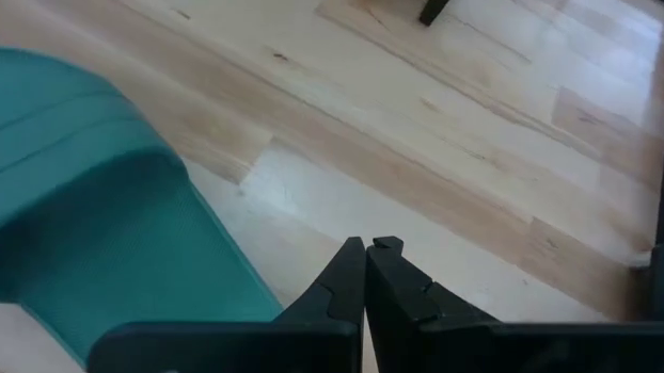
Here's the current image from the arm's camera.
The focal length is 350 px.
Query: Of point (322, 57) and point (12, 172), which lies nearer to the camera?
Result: point (12, 172)
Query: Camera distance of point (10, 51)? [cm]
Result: about 16.8 cm
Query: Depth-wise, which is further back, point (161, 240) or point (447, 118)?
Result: point (447, 118)
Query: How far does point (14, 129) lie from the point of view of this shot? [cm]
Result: about 14.4 cm
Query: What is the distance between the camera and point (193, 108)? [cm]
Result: about 23.3 cm
